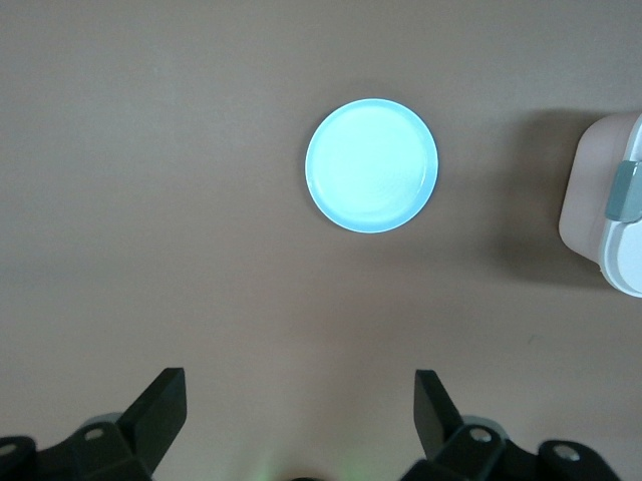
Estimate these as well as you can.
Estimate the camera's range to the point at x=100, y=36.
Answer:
525 mm
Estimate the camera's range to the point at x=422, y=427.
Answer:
138 mm
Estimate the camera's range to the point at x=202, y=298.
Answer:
615 mm
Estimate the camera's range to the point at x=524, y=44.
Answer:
524 mm
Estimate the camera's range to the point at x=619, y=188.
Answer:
421 mm
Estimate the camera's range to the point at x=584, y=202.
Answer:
506 mm
